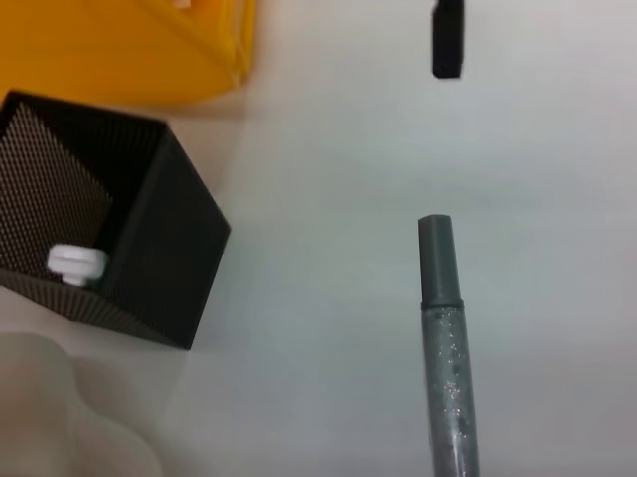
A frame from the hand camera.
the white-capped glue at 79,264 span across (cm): 2
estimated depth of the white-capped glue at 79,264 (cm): 20
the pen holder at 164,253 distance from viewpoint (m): 0.26
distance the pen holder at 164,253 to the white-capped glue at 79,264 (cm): 6
